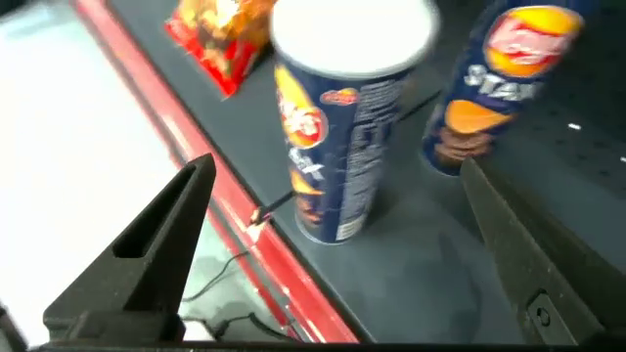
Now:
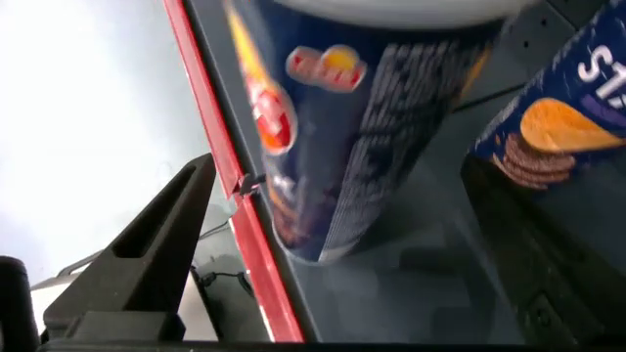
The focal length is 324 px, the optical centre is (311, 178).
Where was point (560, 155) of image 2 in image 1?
[478, 134]
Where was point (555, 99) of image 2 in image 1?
[461, 99]
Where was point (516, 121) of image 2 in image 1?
[444, 118]
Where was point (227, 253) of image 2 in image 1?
[232, 300]
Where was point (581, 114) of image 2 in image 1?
[480, 105]
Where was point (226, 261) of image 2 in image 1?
[233, 307]
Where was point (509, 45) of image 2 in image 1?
[428, 60]
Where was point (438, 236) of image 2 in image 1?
[416, 214]
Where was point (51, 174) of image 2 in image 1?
[33, 270]
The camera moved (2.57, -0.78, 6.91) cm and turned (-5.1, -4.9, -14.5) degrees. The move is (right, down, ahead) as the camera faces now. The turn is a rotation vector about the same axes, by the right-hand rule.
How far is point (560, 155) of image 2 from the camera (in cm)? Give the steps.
In image 1: (478, 134)
Lens distortion: small
Corrected for the turn = (478, 134) rotated by (5.1, 4.9, 14.5) degrees = (527, 151)
Parallax in x = 527 - 560 = -33 px
Pixels from centre = 527 - 311 = 216 px
Depth = (focal length * move right - pixels from centre * move ahead) / parallax = (324 * 2.57 - 216 * 6.91) / (-33) = (832.68 - 1492.56) / (-33) = -659.88 / (-33) = 20.0 cm
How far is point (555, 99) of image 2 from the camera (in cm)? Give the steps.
In image 1: (461, 99)
Lens distortion: small
Corrected for the turn = (461, 99) rotated by (5.1, 4.9, 14.5) degrees = (520, 110)
Parallax in x = 520 - 555 = -35 px
Pixels from centre = 520 - 311 = 209 px
Depth = (focal length * move right - pixels from centre * move ahead) / parallax = (324 * 2.57 - 209 * 6.91) / (-35) = (832.68 - 1444.19) / (-35) = -611.51 / (-35) = 17.5 cm
